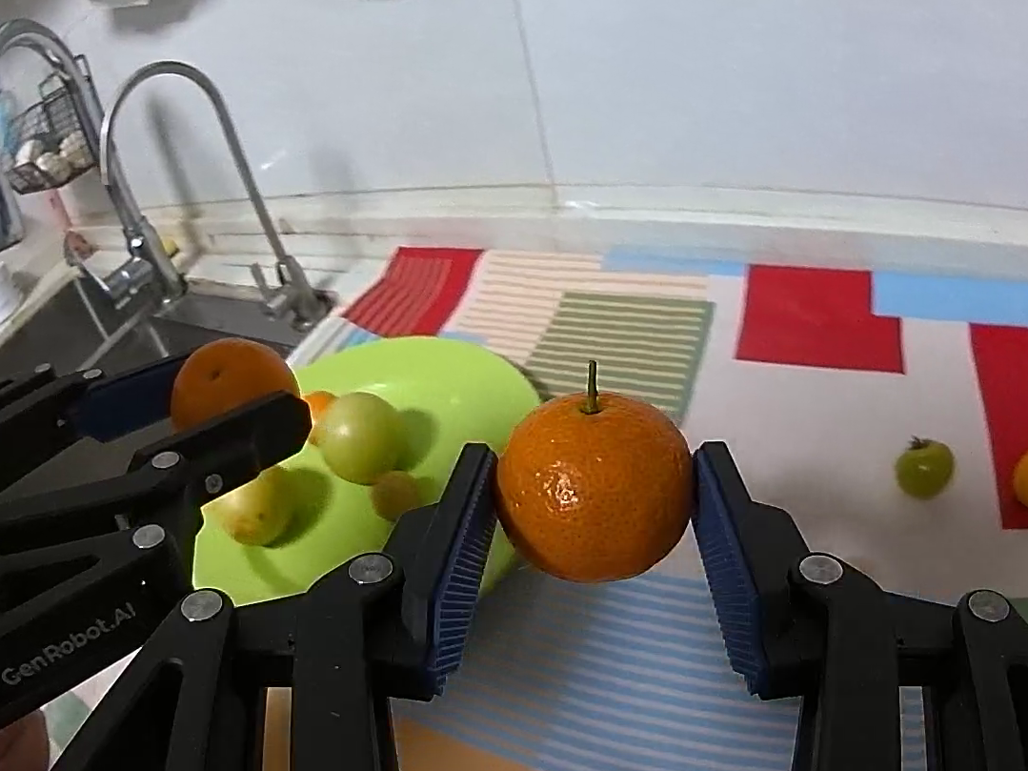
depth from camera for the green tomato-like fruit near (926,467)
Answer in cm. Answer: 23.0
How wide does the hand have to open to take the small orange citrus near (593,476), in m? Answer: 0.038
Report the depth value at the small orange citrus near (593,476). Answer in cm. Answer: 10.1
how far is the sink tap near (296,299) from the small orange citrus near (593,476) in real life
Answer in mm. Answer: 441
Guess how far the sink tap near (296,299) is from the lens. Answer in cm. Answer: 46.0
